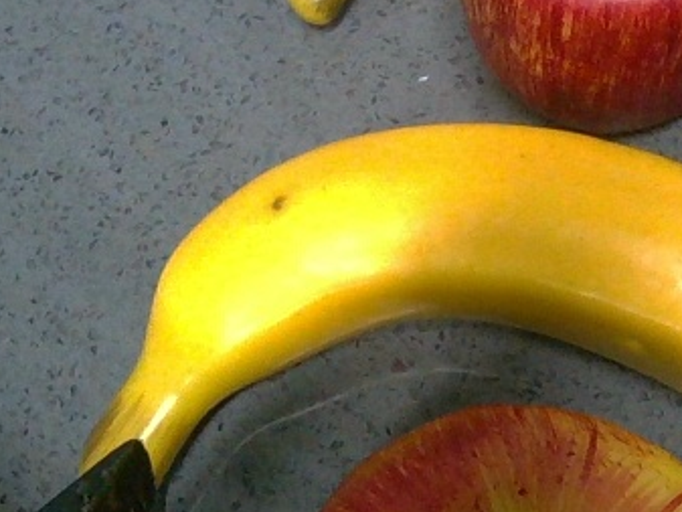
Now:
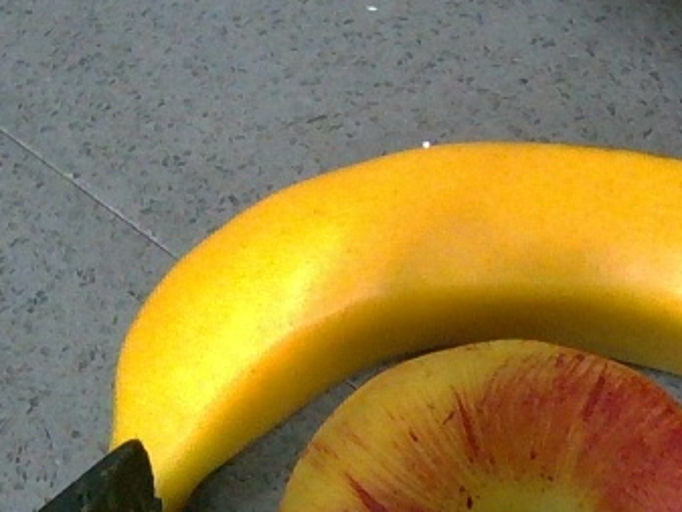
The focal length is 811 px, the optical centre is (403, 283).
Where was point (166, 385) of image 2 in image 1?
out of view
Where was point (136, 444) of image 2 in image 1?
on the gripper
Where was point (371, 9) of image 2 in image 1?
out of view
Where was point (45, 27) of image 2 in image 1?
out of view
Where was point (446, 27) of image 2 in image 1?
out of view
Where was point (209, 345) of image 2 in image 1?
out of view
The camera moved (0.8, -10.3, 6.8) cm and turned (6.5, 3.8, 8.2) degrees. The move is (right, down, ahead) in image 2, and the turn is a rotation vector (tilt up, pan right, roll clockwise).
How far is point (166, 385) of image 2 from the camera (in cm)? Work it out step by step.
Same point in image 1: out of view, so can't triangulate
Estimated depth ≈ 15.1 cm
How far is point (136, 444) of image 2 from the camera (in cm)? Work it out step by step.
Same point in image 1: it moves with the camera, so can't triangulate
Estimated depth ≈ 9.3 cm
